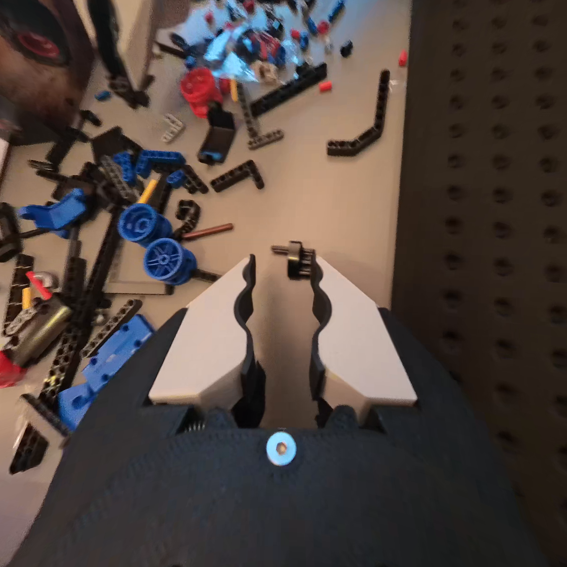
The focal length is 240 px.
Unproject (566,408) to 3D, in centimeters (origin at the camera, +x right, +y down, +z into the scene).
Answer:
(13.2, 5.9, 11.1)

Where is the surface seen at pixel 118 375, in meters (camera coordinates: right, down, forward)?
(-0.047, 0.026, 0.068)

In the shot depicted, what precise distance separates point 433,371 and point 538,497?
105mm

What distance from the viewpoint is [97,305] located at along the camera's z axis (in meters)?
0.182

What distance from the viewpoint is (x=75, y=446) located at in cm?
5.3

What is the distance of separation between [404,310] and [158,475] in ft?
0.445

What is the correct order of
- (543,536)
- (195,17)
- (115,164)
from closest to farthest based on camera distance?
1. (543,536)
2. (115,164)
3. (195,17)

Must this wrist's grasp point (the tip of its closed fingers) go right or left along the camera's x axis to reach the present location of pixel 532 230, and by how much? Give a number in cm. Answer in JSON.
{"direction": "right", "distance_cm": 13.6}

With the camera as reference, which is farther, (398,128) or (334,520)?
(398,128)

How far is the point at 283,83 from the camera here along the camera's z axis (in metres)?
0.208

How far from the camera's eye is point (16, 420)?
0.590ft

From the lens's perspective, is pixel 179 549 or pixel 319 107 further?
pixel 319 107

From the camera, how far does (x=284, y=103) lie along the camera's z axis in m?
0.203

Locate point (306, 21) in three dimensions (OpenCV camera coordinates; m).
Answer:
(0.021, -0.237, 0.215)

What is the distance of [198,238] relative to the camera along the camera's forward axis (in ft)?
0.619

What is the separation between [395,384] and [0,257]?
0.319m

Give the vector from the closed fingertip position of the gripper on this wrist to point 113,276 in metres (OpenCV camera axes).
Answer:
(-0.139, 0.010, 0.043)

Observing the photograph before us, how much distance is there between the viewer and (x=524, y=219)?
13.2 centimetres

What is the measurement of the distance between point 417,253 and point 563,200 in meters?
0.080

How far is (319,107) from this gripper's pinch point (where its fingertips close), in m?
0.140

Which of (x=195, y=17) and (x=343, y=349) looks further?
(x=195, y=17)

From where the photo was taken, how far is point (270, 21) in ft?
0.730

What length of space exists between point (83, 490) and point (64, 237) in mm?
234

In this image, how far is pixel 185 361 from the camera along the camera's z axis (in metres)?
0.072

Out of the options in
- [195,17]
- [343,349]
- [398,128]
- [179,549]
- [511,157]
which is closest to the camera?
[179,549]

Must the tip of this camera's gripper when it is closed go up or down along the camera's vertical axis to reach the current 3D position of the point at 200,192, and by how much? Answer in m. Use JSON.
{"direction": "up", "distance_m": 0.060}

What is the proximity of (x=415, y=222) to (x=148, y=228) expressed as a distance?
0.188 meters
